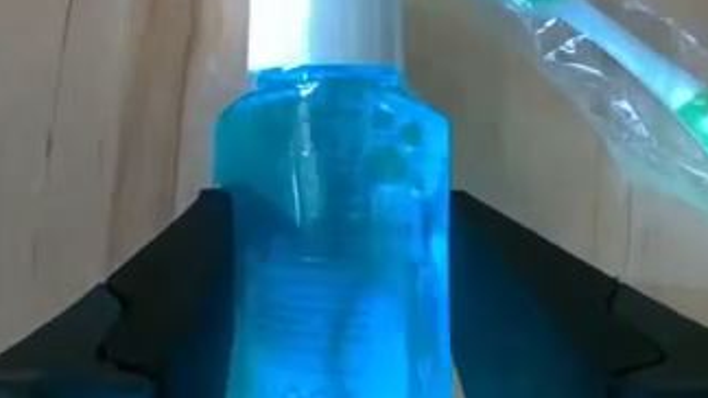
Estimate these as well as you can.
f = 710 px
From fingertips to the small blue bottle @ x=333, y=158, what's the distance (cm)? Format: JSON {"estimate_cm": 2.0}
